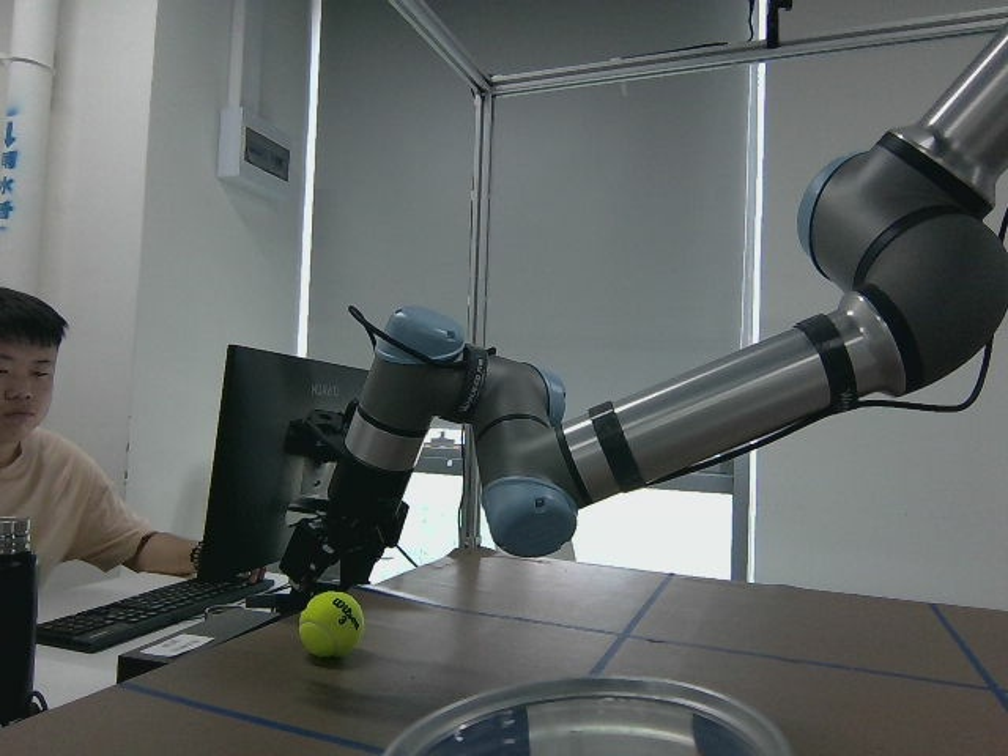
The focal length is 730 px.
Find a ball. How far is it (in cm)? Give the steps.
Location: (333, 622)
Edges: (298, 624), (364, 624)
Size in the image = 364 − 298 = 66 px
Real size ≈ 6.9 cm
Distance from the camera = focal length × real size / size in the image = 730 × 6.9 / 66 = 76.3 cm
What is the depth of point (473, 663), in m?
0.79
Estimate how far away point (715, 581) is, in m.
1.21
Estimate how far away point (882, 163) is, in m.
0.56
